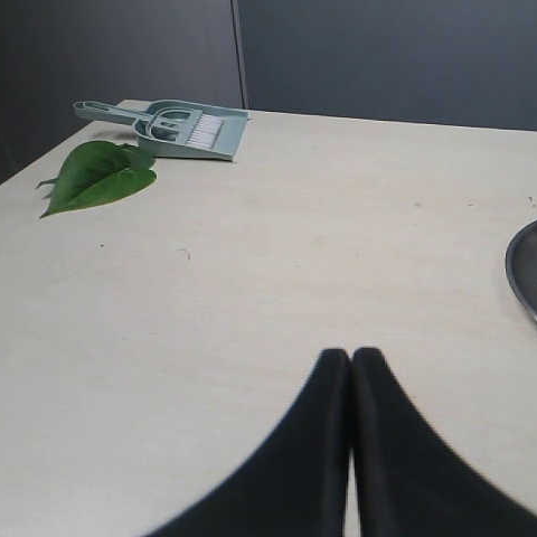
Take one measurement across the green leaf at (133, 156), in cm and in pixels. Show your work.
Real size ≈ 3.2 cm
Opposite edges: (123, 151), (151, 165)
Size in the image = sqrt((151 - 123)^2 + (165 - 151)^2) = 31 px
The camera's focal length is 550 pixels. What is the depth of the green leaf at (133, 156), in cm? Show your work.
Depth = focal length * real size / size in the image = 550 * 3.2 / 31 = 56.8 cm
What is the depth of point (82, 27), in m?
1.087
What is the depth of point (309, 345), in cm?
36.7
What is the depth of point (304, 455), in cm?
7.6
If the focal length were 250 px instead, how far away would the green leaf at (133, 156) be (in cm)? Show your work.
Depth = focal length * real size / size in the image = 250 * 3.2 / 31 = 25.8 cm
